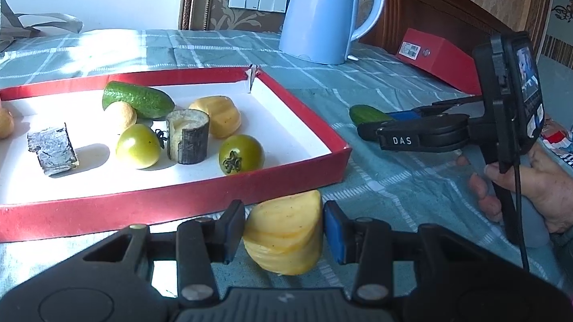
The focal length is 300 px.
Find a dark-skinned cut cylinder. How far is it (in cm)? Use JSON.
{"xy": [186, 135], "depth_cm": 21.7}
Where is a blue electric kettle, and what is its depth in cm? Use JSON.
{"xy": [323, 8], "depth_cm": 56.0}
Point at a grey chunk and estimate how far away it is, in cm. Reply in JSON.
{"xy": [52, 149], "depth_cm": 16.4}
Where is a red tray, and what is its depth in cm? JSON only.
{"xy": [154, 203], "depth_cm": 15.9}
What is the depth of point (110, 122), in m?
0.233
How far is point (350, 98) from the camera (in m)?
0.440
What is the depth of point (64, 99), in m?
0.252
